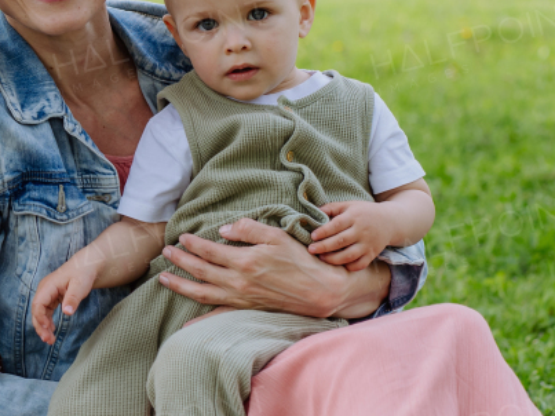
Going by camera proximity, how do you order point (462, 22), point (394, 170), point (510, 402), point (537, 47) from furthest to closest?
point (462, 22) → point (537, 47) → point (394, 170) → point (510, 402)

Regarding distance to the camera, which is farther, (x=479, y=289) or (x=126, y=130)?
(x=479, y=289)

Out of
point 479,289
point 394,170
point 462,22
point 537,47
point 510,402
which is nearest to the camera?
point 510,402

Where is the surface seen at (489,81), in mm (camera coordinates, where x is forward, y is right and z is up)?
(7933, 1318, 809)

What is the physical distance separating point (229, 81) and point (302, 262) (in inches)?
17.7

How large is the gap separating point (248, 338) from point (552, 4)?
10.1 m

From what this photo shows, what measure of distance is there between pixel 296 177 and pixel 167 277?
36 centimetres

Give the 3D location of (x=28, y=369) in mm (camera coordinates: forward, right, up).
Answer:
(2627, -557, -367)

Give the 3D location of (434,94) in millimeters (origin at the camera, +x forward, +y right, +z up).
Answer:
(7558, 935, 700)

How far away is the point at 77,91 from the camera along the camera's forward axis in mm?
2818

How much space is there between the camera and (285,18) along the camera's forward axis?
266 cm

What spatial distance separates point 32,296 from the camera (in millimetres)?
2570

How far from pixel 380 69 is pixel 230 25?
5908 millimetres

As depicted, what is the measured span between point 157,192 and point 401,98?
4986 millimetres

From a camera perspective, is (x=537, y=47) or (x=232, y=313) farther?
(x=537, y=47)

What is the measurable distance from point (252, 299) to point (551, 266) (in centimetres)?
255

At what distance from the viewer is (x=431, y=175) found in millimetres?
5817

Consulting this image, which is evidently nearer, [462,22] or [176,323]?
[176,323]

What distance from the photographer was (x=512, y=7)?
1212cm

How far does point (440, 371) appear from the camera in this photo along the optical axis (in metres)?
2.26

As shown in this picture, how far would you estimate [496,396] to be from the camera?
233 centimetres

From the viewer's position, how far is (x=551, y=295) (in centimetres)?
448

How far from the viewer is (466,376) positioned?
2.32m
